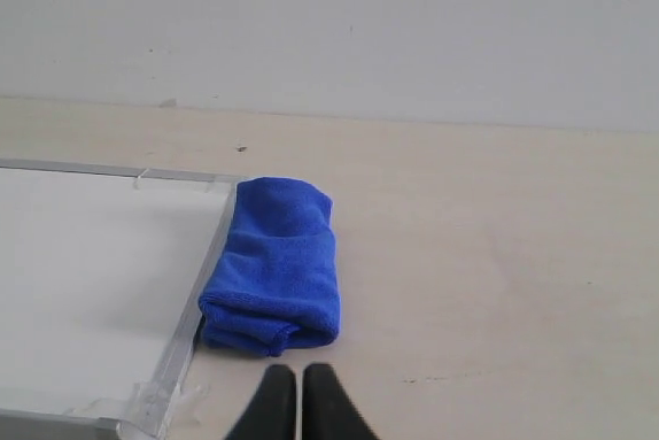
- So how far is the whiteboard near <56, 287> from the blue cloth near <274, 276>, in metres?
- 0.158 m
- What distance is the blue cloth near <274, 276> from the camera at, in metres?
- 0.379 m
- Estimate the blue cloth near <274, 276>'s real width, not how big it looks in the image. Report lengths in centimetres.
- 8.5 cm
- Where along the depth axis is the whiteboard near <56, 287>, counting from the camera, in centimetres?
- 40.3 cm
